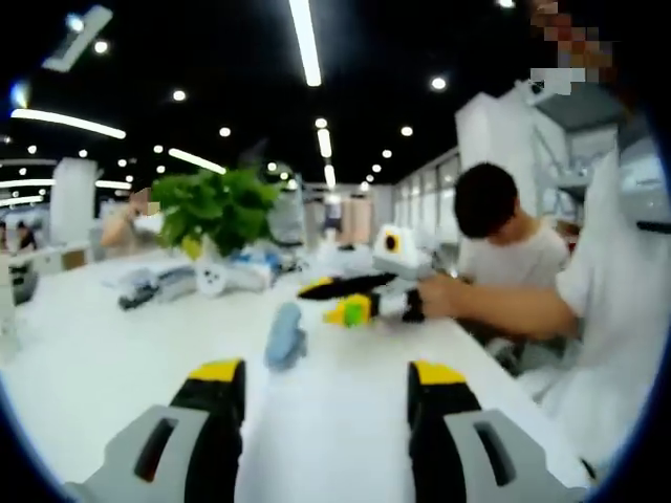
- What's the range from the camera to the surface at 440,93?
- 217.4cm
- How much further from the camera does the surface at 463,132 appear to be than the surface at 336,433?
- 198.3cm
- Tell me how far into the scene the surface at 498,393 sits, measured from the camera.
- 11.6cm
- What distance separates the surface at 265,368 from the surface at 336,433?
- 8.8cm
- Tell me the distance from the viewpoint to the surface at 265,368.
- 17.0cm
